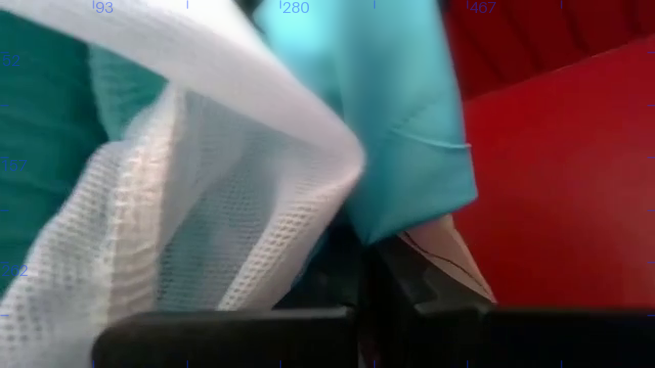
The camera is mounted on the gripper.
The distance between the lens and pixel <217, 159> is 7.3 cm.
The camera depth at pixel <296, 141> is 7.0 cm.
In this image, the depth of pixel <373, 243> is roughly 8.6 cm.
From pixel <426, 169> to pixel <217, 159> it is 4.9 cm.
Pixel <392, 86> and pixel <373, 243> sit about 4.0 cm from each other.
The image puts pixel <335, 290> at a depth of 6.2 cm.
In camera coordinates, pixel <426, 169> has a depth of 8.1 cm.
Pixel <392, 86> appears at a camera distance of 8.2 cm.
